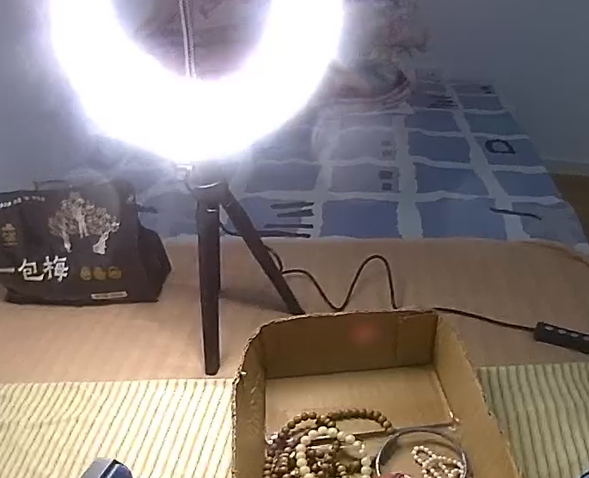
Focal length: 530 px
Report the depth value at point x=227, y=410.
17.6 inches.
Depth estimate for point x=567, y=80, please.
60.1 inches.
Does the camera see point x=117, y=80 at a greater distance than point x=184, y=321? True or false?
False.
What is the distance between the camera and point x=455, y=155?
39.2 inches.
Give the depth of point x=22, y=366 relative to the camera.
20.6 inches.
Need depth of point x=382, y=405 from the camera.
16.8 inches.
